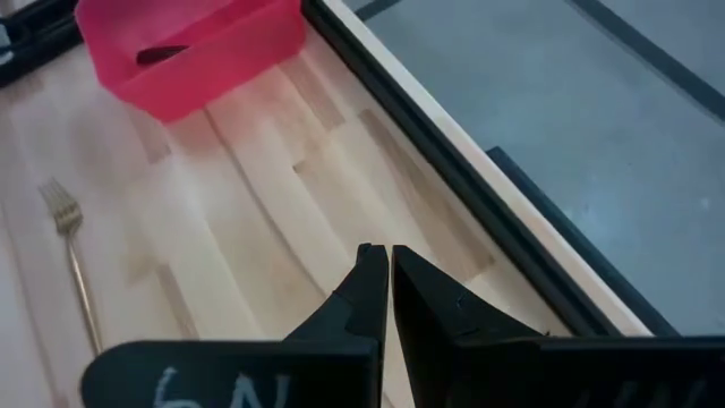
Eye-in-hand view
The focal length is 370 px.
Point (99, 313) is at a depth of 12 inches.
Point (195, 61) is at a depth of 12 inches.
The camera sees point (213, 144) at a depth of 13 inches.
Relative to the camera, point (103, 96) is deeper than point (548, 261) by 5 inches.
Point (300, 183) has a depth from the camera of 12 inches.
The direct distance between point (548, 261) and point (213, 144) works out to 12 inches.
